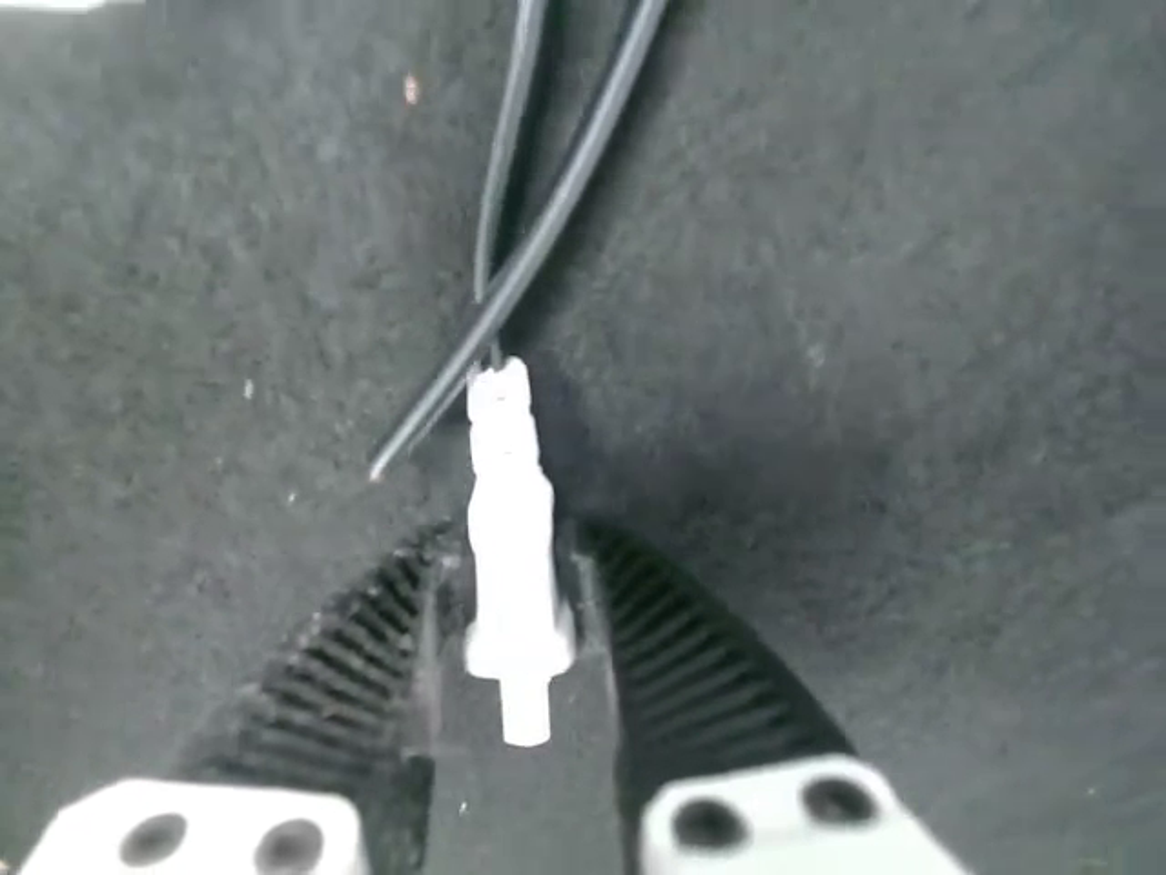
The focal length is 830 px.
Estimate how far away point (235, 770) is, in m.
0.082
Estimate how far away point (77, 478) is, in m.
0.128
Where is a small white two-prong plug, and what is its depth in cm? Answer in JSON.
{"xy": [509, 566], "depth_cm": 11.6}
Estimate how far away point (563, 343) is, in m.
0.110
